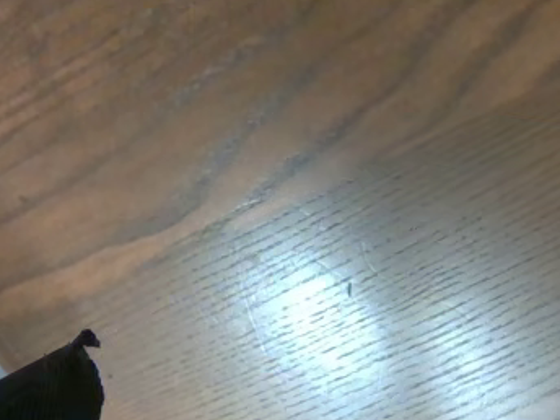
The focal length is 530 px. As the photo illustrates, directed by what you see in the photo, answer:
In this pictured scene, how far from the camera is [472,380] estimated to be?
0.25m

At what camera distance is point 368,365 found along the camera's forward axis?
25.3 centimetres

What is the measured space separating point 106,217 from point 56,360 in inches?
6.14

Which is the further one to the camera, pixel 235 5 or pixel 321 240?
pixel 321 240

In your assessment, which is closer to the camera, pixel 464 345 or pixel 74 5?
pixel 74 5

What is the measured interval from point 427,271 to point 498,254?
0.106 ft

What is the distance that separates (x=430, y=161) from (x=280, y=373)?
12.7cm

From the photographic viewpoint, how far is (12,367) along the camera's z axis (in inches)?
11.02

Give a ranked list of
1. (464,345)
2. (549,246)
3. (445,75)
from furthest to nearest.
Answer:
(464,345)
(549,246)
(445,75)

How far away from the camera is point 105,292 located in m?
0.26

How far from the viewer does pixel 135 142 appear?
0.741 feet

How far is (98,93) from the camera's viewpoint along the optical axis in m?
0.22

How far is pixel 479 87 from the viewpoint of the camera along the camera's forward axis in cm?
19.7

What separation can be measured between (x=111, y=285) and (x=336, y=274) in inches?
4.07

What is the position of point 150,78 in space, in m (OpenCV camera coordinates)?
(-0.050, -0.052, 0.215)

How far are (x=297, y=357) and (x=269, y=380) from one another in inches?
0.77

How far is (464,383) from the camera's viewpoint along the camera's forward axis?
251mm

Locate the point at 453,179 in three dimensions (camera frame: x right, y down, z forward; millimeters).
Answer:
(72, -13, 213)

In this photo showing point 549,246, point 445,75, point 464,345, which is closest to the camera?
point 445,75

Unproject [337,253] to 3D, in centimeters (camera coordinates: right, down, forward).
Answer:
(2.6, 1.9, 23.3)

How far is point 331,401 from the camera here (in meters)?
0.26

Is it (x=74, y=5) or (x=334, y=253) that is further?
(x=334, y=253)

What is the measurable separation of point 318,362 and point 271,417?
1.68 inches
